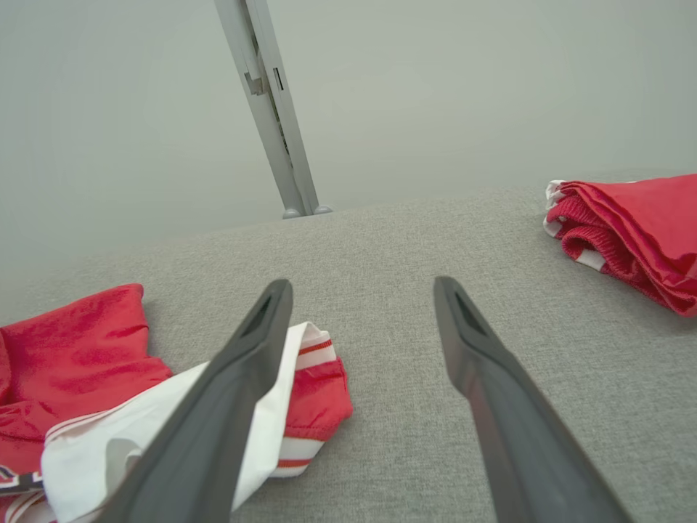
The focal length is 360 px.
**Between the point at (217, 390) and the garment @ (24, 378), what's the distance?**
Approx. 286 millimeters.

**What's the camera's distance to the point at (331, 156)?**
Approx. 674 millimeters.

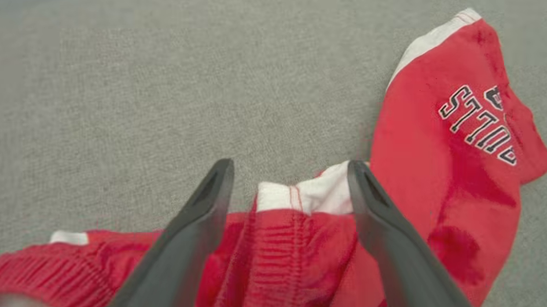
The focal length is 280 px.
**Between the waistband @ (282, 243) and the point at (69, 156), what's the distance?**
Approx. 151 millimeters.

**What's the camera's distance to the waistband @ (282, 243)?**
Approx. 101 millimeters.

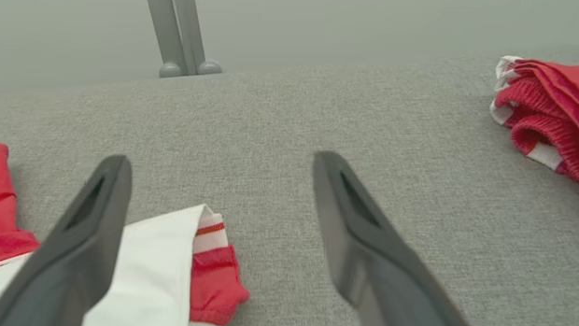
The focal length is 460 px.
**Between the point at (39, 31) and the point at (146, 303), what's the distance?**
Approx. 683 millimeters.

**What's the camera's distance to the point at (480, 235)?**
Approx. 272 millimeters.

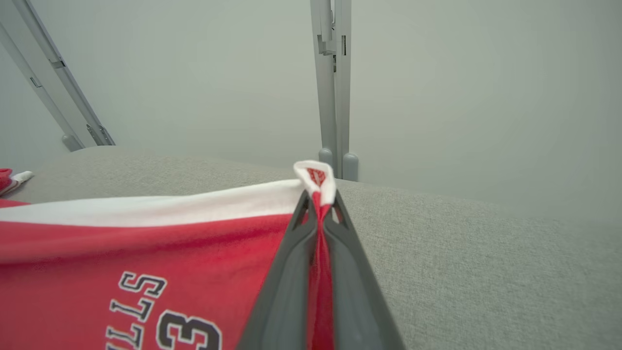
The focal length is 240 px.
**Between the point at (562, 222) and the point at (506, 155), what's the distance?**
Approx. 268 millimeters.

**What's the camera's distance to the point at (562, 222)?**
Approx. 237 millimeters.

